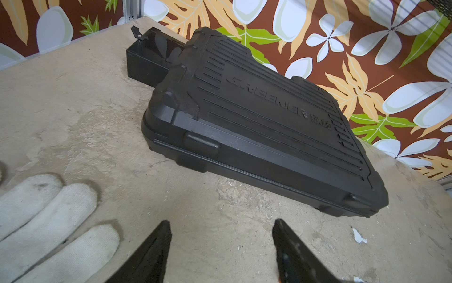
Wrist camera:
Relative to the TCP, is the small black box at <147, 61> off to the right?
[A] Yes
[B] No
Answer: B
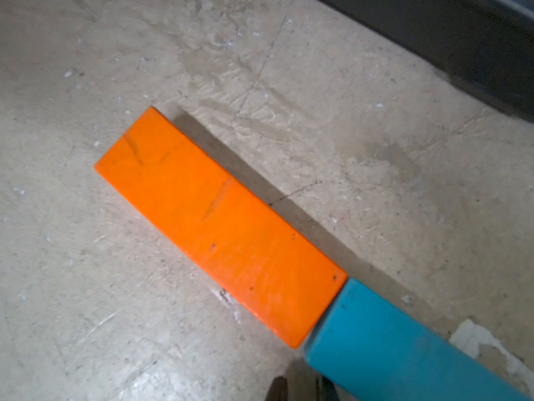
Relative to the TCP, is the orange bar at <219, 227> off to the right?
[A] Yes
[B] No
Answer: B
